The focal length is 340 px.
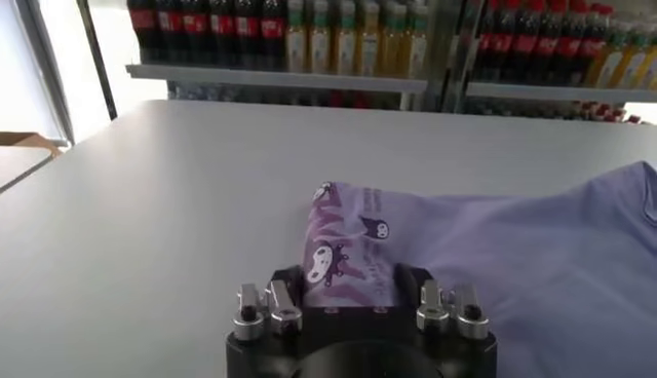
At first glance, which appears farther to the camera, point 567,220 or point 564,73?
point 564,73

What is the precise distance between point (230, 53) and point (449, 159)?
0.813 m

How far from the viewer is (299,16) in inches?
37.54

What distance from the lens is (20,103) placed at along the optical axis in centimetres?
165.2

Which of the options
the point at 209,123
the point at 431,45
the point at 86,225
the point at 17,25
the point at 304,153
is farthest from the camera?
the point at 17,25

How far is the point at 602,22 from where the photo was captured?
0.988 m

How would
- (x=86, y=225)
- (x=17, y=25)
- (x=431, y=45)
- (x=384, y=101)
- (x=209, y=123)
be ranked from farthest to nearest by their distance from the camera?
(x=17, y=25)
(x=384, y=101)
(x=431, y=45)
(x=209, y=123)
(x=86, y=225)

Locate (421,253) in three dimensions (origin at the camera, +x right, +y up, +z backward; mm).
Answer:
(69, -44, -252)

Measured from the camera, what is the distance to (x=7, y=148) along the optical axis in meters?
0.357

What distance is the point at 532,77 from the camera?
3.508 ft

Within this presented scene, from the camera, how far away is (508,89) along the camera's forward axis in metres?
1.060

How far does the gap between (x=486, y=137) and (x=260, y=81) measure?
0.731 m

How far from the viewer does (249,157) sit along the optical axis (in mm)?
384

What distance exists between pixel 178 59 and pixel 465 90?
840mm

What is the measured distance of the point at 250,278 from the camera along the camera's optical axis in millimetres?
233

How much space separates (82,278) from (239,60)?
2.990 feet

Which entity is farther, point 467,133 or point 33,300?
point 467,133

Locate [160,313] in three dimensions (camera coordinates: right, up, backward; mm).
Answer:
(-102, -72, -204)

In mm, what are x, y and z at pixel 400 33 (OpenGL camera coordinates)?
(213, 472, -991)

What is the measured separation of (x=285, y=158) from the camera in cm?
38.7

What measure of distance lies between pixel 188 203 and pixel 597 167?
480 mm

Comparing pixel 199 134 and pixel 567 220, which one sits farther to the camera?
pixel 199 134

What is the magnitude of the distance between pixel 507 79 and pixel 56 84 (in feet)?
6.380
